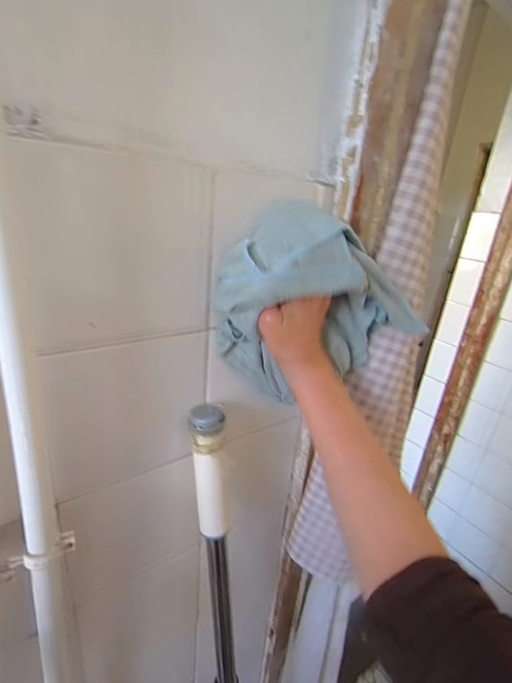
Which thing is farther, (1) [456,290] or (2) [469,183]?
(2) [469,183]

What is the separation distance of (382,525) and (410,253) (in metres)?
0.287

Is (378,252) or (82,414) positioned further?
(378,252)

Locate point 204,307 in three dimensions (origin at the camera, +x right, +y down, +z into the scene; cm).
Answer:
(-5.2, -3.4, 34.0)

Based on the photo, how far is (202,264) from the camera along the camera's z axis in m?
0.325

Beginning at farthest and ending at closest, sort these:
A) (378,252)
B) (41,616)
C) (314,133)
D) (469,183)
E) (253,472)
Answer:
(469,183), (253,472), (378,252), (314,133), (41,616)

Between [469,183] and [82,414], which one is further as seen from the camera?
[469,183]

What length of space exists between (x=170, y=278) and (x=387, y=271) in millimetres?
250

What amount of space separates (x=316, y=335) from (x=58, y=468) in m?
0.272

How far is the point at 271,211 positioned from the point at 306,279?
0.073 m

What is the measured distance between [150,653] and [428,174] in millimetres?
725

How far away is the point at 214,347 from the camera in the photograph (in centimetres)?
35.8

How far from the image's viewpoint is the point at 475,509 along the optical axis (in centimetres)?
129.9

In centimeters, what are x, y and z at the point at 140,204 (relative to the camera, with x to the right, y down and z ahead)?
(-9.5, -11.3, 27.9)

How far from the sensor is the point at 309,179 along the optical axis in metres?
0.362

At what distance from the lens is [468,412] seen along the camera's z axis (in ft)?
4.132

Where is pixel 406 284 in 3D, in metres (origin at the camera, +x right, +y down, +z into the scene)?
(0.176, -0.067, 0.402)

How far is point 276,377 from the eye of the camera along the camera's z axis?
0.397m

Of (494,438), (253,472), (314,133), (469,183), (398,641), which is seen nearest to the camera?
(398,641)

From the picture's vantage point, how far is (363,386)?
1.470 ft

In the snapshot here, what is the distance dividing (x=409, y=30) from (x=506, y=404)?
1.177m

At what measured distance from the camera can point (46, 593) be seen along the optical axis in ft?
0.951

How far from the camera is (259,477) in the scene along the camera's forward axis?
0.546 metres
